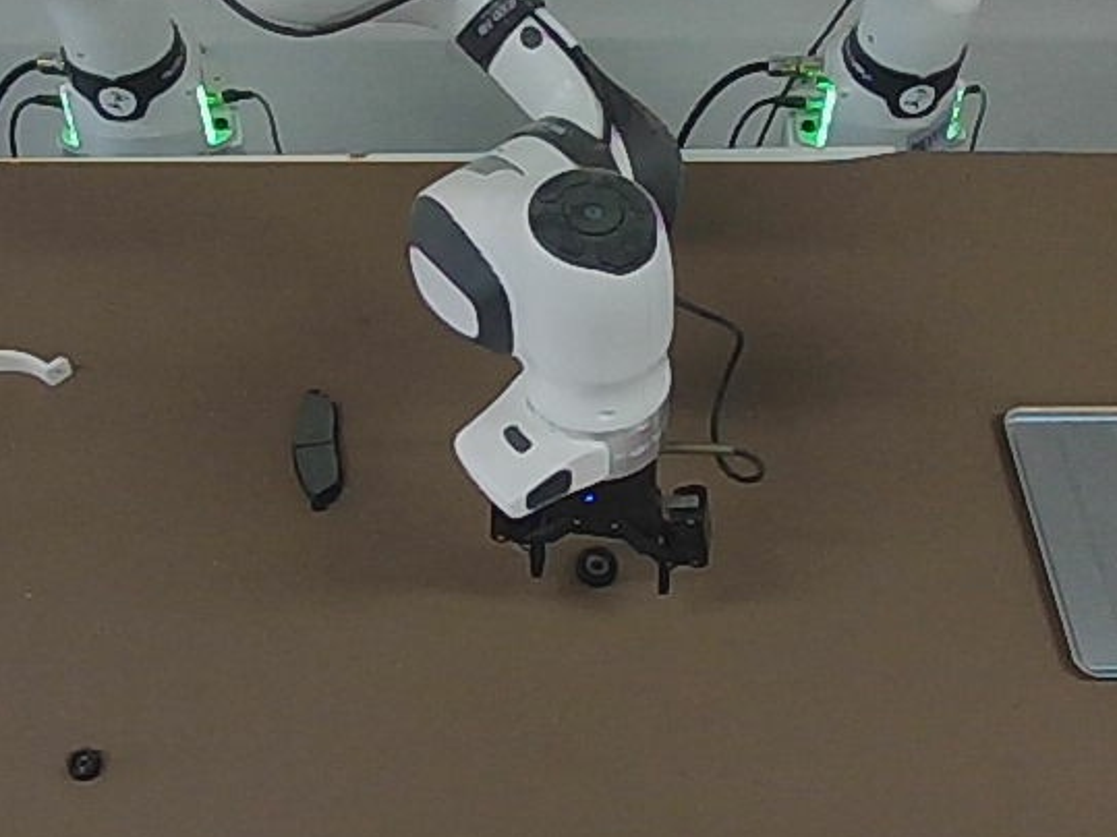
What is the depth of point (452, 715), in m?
0.913
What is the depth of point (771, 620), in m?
0.962
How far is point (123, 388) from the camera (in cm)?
107.6
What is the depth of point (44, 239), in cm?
117.8
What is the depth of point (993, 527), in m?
1.011
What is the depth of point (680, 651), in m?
0.945
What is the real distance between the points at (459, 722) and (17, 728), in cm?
31.2
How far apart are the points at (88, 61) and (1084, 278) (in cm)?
97.1
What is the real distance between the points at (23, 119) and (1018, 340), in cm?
106.6
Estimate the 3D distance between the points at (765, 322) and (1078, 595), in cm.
34.5
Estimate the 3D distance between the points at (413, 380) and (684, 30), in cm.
105.1
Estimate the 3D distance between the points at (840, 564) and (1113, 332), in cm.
36.2
